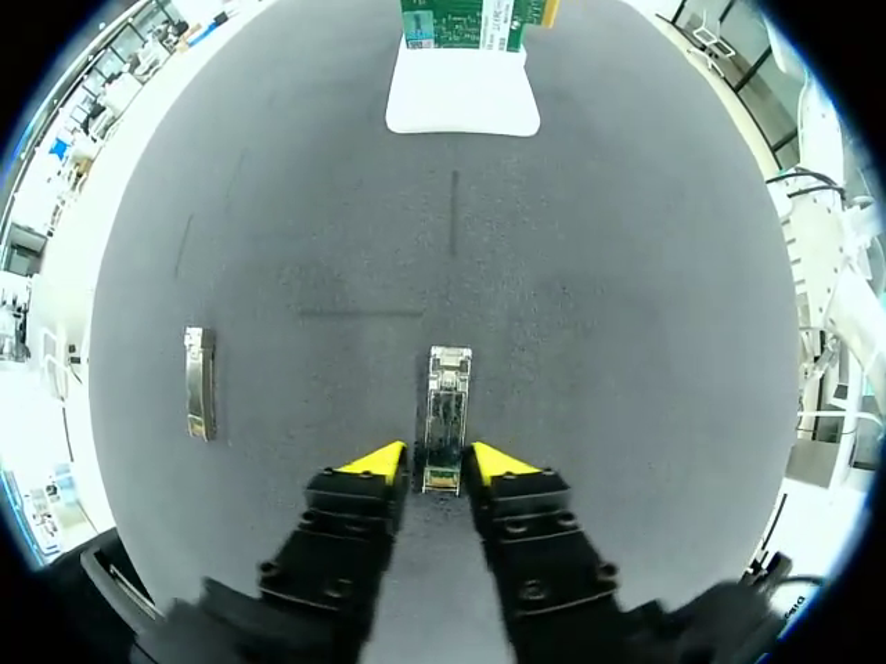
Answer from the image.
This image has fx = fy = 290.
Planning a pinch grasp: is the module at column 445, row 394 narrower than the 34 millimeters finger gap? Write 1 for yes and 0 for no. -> 1
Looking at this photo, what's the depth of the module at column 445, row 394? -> About 107 millimeters.
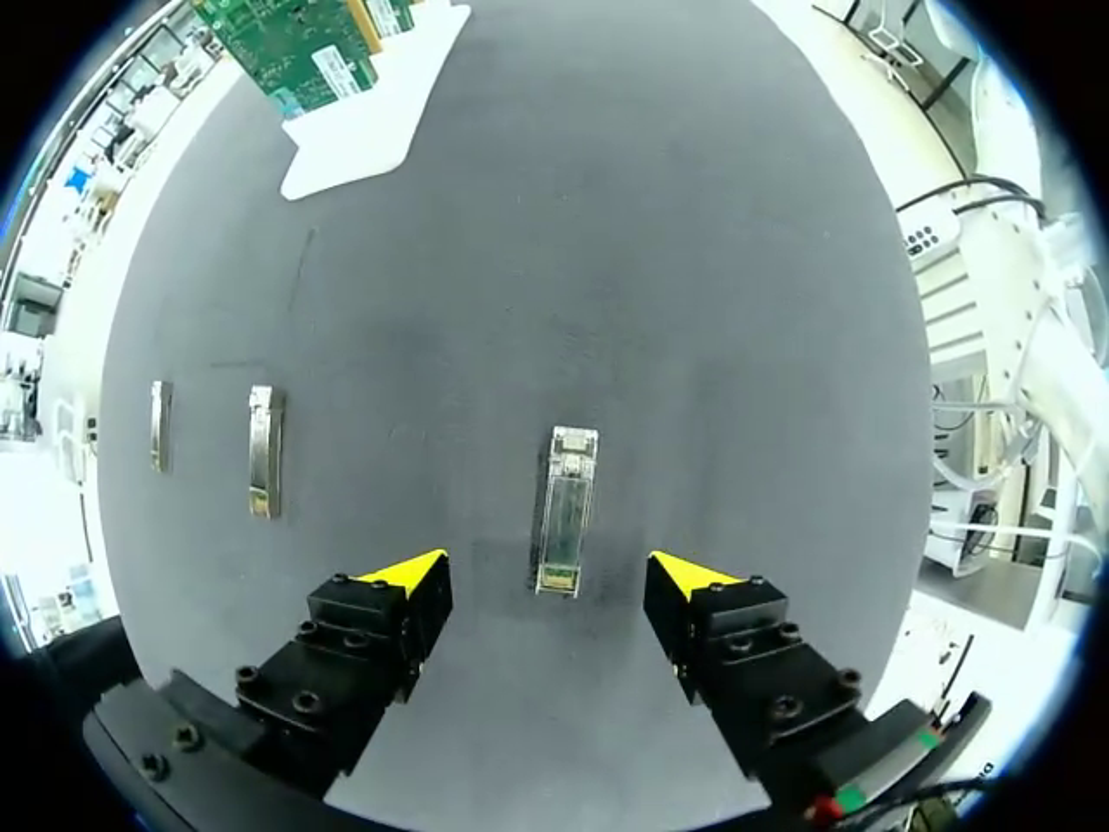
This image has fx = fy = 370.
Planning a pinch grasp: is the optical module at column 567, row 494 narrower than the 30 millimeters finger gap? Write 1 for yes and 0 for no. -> 1
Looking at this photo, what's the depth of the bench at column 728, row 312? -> About 127 millimeters.
